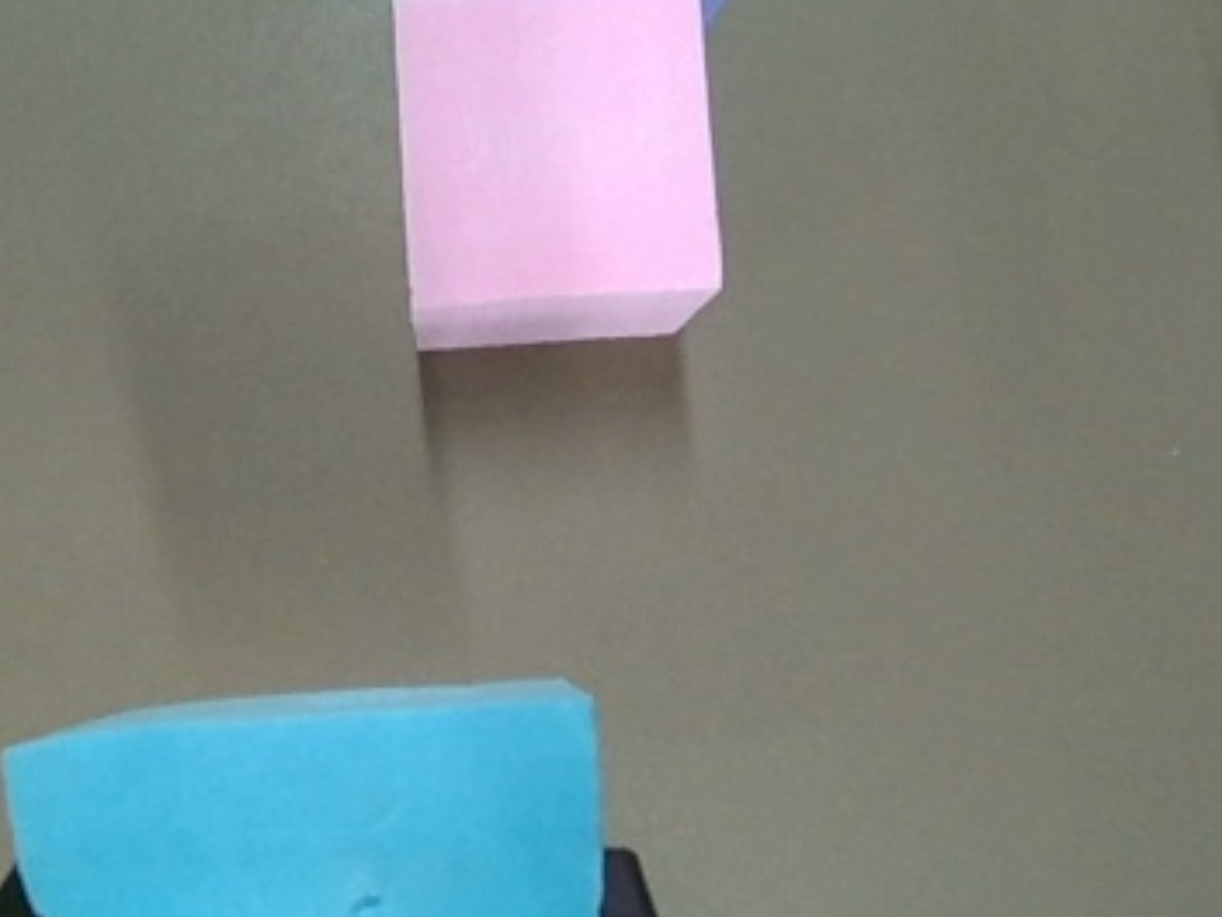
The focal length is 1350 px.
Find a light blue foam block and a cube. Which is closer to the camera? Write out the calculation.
Light blue foam block: at (321, 904), depth: about 13.4 cm
Cube: at (560, 192), depth: about 25.6 cm
Comparison: 13.4 < 25.6
Closer to the camera: light blue foam block
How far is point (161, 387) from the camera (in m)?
0.318
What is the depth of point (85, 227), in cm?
32.1
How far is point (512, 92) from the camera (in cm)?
25.7
